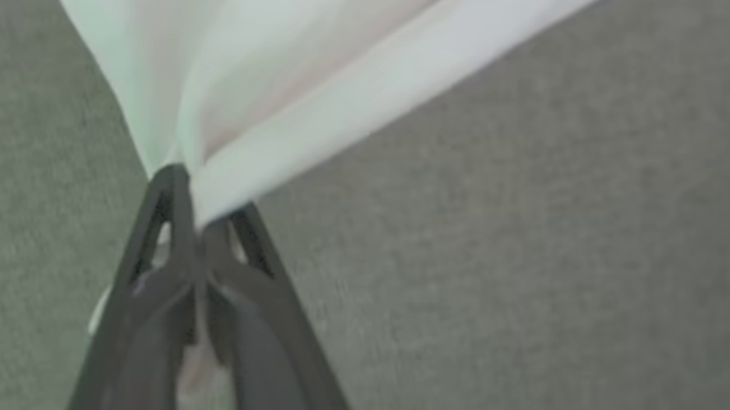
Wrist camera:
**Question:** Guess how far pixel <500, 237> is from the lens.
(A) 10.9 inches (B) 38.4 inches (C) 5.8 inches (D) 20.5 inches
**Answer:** C

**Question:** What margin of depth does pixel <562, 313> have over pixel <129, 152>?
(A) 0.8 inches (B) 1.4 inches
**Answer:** B

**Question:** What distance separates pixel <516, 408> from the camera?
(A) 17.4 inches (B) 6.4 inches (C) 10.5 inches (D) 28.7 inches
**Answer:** B

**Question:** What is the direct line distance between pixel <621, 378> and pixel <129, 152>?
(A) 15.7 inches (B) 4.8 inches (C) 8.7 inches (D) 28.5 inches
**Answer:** B

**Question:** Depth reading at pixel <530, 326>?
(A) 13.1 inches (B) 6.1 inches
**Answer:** B

